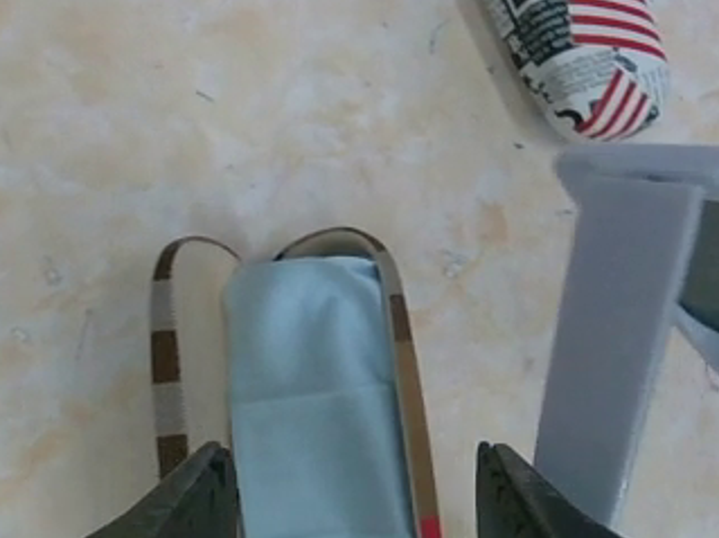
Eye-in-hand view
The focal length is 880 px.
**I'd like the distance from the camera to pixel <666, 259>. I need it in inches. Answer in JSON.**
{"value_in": 4.9}

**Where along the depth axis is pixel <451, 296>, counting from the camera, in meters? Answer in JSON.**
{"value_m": 0.356}

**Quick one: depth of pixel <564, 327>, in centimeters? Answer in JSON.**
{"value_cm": 13.6}

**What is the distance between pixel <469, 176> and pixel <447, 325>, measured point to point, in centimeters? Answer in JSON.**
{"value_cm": 6.4}

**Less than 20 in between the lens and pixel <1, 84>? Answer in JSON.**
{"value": true}

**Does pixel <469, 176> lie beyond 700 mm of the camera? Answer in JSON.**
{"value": false}

